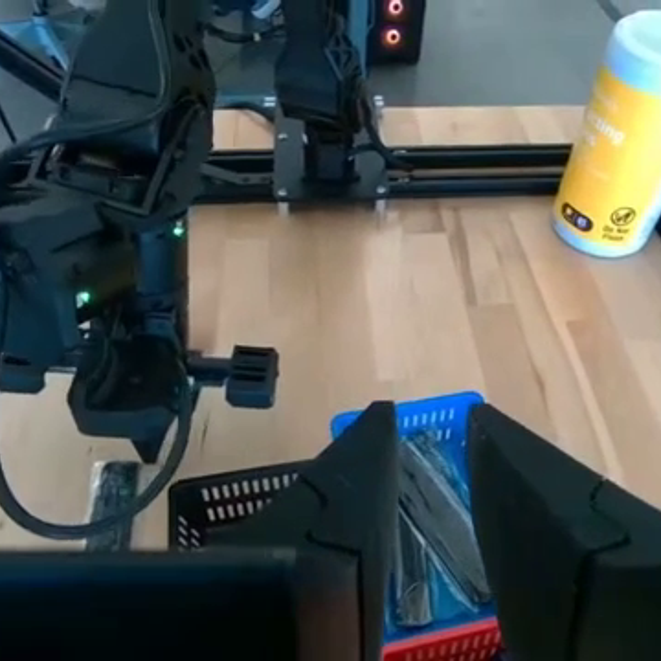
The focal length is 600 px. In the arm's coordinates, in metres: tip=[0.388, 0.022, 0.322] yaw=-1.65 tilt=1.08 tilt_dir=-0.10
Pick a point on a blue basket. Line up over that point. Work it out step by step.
Blue basket: at (428, 421)
Spot straight below the gripper: below the image
Gap right in the image ~ 0.033 m
Gap up in the image ~ 0.185 m
Image right, in the arm's axes = (cos(yaw), sin(yaw)) = (cos(-1.65), sin(-1.65)) = (-0.079, -0.997)
Image up, in the arm's axes = (-sin(yaw), cos(yaw)) = (0.997, -0.079)
Move = gap right * image right + gap up * image up = 0.033 * (-0.079, -0.997) + 0.185 * (0.997, -0.079) = (0.182, -0.048) m
New position = tip + move = (0.388, 0.022) + (0.182, -0.048) = (0.570, -0.026) m
Length of the move = sqrt(0.182**2 + (-0.048)**2) = 0.188 m
Lined up to begin with (within 0.02 m)? 0.188 >= 0.02, so no
